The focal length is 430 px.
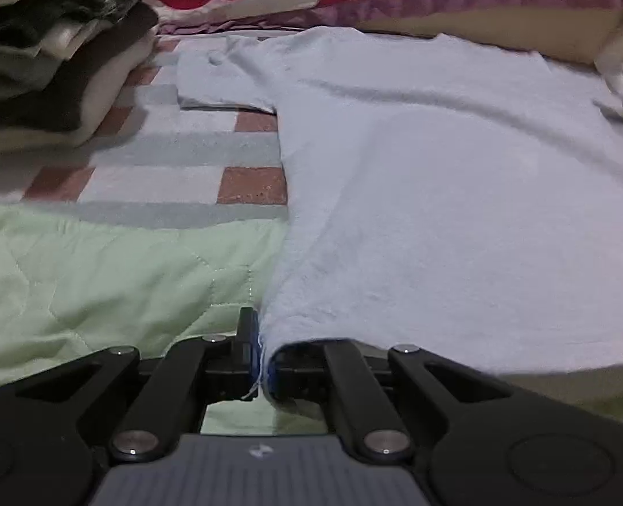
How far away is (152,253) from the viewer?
0.27 metres

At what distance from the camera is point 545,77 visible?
2.240 ft

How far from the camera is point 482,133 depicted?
18.79 inches

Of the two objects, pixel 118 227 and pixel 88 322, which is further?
pixel 118 227

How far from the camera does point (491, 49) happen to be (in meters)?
0.72

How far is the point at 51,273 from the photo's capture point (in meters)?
0.25

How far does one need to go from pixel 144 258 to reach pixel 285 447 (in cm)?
23.0

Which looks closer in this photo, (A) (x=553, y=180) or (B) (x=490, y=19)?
(A) (x=553, y=180)

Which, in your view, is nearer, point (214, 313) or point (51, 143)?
point (214, 313)

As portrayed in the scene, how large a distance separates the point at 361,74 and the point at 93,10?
0.38 meters

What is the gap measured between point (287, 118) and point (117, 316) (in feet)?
1.05

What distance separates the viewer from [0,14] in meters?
0.27

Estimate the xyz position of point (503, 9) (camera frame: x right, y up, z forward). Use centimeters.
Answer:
(37.4, 43.7, 65.1)

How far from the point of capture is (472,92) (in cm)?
55.4

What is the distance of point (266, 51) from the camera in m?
0.63

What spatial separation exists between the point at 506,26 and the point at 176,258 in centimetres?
75.4

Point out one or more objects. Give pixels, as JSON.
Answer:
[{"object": "pale grey T-shirt", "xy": [454, 208]}]

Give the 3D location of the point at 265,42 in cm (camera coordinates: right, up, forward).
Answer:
(-6.8, 34.4, 64.6)
